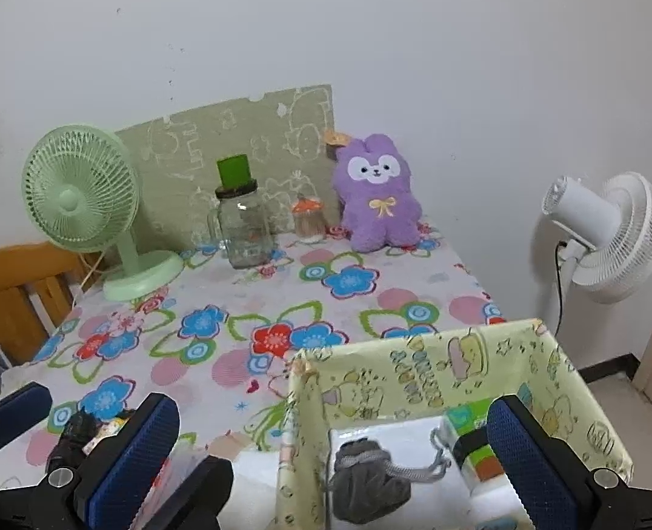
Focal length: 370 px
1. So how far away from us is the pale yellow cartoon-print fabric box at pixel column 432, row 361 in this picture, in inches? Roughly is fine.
10
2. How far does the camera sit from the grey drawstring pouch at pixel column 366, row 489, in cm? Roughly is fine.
22
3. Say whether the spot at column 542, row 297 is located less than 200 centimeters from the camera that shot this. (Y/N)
Y
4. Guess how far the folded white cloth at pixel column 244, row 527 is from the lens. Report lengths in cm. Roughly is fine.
21
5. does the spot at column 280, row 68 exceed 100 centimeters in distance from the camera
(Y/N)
N
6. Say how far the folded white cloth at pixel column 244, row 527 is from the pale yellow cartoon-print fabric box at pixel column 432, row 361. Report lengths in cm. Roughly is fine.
19
